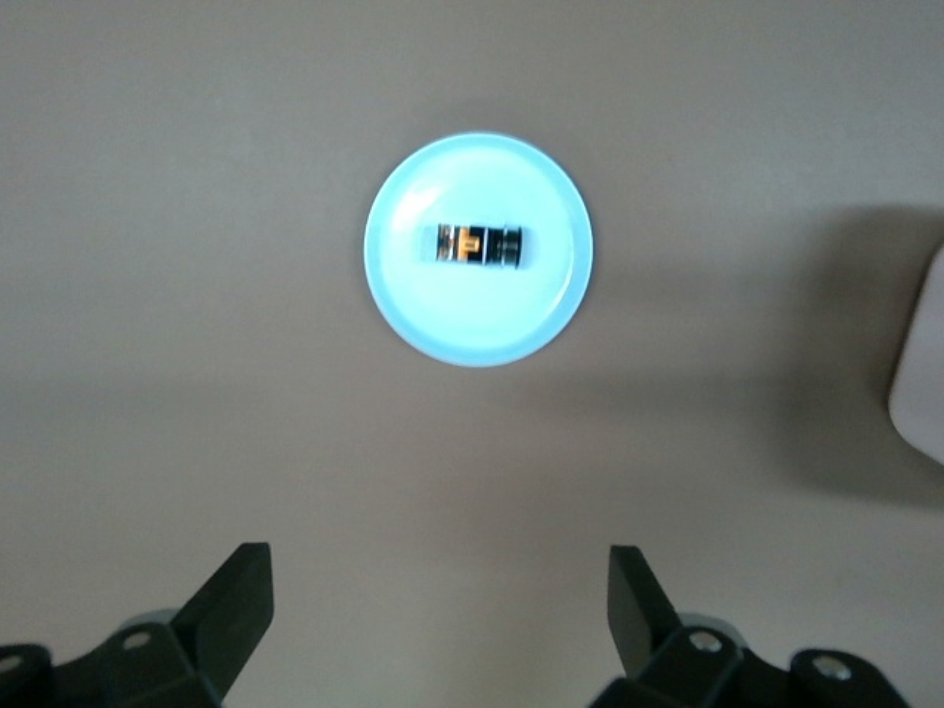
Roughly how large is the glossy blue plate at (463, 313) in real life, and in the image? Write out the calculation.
Real span ≈ 18.7 cm
Opposite edges: (478, 133), (478, 366)
Apparent span = 366 − 133 = 233 px
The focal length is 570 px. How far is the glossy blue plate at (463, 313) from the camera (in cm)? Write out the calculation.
Depth = focal length × real span ÷ apparent span = 570 × 18.7 ÷ 233 = 45.7 cm
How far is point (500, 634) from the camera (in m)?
0.560
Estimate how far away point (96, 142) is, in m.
0.470
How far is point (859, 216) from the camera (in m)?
0.464
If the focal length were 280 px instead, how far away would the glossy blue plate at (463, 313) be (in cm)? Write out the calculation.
Depth = focal length × real span ÷ apparent span = 280 × 18.7 ÷ 233 = 22.5 cm
